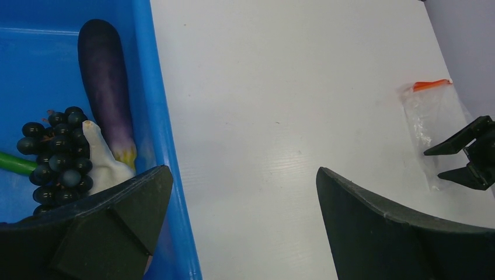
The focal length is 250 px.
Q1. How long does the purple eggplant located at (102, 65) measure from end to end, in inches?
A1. 7.0 in.

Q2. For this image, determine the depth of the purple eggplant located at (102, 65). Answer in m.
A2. 0.294 m.

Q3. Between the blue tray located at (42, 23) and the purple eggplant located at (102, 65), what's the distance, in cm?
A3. 10.6 cm.

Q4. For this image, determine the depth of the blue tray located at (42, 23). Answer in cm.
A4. 31.2 cm.

